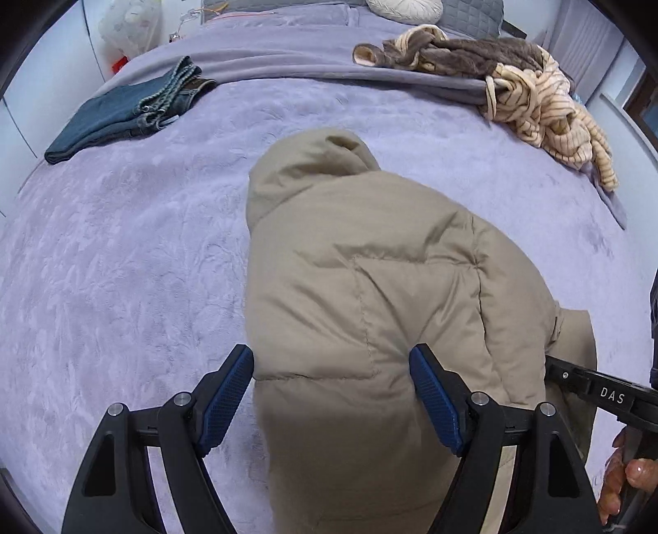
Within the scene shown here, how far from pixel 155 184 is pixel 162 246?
94 millimetres

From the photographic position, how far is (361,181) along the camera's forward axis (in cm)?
13.3

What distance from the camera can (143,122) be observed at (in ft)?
0.85

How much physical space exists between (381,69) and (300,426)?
53.8 centimetres

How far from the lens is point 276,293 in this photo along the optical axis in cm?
11.7

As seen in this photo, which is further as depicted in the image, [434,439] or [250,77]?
[250,77]

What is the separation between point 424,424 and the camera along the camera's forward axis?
0.09 meters

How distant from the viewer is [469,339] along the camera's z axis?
0.345 ft

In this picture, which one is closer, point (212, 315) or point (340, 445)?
point (340, 445)

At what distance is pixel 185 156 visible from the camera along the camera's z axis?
0.827 ft

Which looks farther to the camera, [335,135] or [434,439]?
[335,135]

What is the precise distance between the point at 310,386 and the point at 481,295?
0.09 m

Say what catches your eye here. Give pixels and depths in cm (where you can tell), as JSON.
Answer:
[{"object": "lilac bed cover", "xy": [123, 255], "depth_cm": 19.7}, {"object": "grey blanket", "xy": [288, 62]}, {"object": "tan puffer jacket", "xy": [370, 296], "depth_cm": 11.1}]

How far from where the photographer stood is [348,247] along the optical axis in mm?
116

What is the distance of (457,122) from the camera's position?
0.37 metres

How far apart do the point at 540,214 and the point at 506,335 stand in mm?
328

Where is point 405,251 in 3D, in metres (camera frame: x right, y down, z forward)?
(0.036, -0.013, 0.116)

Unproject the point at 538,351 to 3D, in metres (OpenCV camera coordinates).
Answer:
(0.114, 0.039, 0.100)
